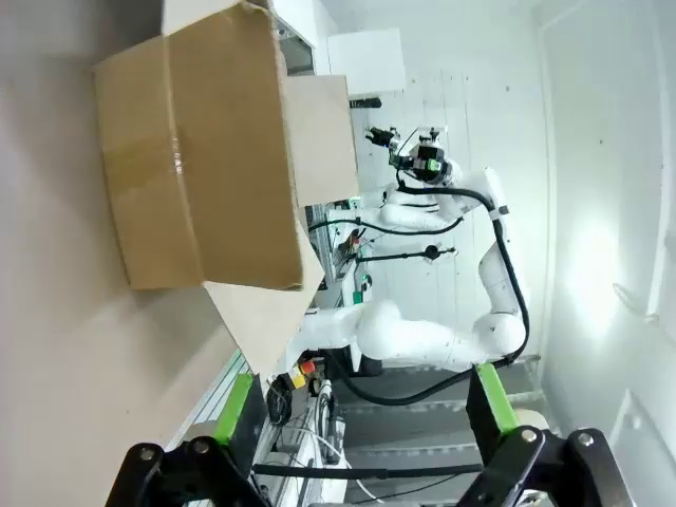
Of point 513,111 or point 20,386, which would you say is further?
point 513,111

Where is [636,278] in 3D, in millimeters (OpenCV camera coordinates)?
(1882, 121, 1900)

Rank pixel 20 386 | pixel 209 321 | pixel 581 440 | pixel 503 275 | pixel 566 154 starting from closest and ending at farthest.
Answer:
1. pixel 581 440
2. pixel 20 386
3. pixel 209 321
4. pixel 503 275
5. pixel 566 154

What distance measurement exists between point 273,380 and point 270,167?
0.89m

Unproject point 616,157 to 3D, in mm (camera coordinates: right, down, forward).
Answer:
(1835, -668, 1998)

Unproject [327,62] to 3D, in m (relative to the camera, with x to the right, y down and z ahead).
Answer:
(-0.058, -1.132, 2.017)

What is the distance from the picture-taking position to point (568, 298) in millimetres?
2910

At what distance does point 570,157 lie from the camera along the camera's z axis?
2.61 meters

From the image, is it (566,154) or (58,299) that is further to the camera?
(566,154)

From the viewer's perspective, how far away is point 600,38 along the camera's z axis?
1814 millimetres

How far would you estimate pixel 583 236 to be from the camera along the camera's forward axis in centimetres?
257.9

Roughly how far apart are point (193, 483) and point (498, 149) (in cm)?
337.3

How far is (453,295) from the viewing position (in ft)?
11.77

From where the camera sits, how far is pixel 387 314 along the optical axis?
3.077 ft

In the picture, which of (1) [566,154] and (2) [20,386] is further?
(1) [566,154]

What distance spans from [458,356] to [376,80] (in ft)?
5.61

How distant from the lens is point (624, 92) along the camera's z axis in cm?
173.9

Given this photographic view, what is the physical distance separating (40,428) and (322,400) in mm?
1109

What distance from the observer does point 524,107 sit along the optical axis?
2.81 meters

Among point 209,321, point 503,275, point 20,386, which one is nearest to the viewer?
point 20,386

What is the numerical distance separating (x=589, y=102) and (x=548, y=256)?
4.983 feet

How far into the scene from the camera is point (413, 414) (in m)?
3.60

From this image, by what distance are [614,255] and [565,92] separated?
4.420 feet
